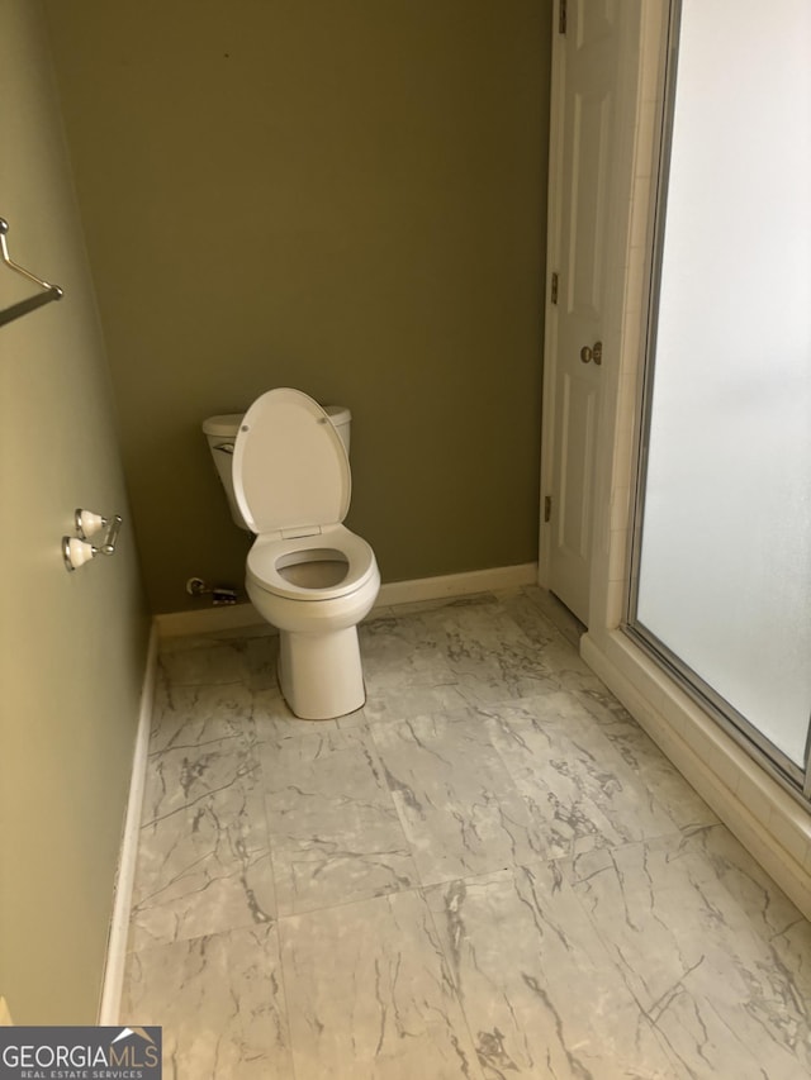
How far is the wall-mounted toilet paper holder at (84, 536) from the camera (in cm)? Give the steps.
Edges: (78, 508), (78, 569)
Actual size ~ 12.4 cm
Size in the image = 569 - 508 = 61 px
Focal length ~ 830 px
Depth = focal length * actual size / size in the image = 830 * 12.4 / 61 = 168.7 cm
